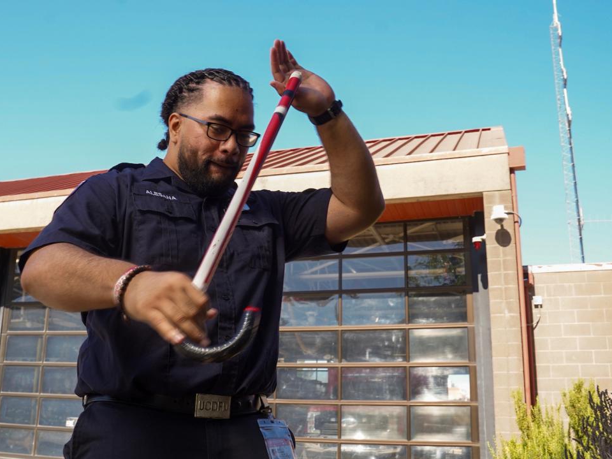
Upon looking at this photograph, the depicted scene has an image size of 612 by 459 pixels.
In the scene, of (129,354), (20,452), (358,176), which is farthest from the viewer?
(20,452)

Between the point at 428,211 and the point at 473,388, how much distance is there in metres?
2.36

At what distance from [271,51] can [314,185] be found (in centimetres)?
671

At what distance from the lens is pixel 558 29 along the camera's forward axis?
32.0 metres

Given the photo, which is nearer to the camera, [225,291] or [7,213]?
[225,291]

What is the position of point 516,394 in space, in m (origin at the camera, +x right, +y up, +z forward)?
(2.31, -1.81, 7.32)

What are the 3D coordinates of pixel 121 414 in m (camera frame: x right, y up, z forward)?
(-0.55, -0.55, 1.96)

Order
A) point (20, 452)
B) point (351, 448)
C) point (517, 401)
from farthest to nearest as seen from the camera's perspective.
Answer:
point (20, 452)
point (351, 448)
point (517, 401)

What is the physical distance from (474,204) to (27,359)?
7.55 meters

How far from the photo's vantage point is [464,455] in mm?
8264

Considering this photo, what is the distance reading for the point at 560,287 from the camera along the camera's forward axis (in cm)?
896

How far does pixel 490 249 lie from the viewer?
8050 mm

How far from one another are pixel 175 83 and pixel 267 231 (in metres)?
0.76

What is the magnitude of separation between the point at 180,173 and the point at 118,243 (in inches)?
16.0

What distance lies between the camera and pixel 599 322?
8.77 meters

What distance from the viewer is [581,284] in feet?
29.2

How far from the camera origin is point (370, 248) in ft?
31.0

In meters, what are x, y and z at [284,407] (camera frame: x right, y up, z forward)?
(-0.31, -2.49, 9.25)

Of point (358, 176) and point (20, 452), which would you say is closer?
point (358, 176)

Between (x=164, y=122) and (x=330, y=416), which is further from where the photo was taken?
(x=330, y=416)

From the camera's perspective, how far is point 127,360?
1.95 metres

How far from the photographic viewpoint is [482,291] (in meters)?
8.61

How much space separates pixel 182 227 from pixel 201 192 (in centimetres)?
18
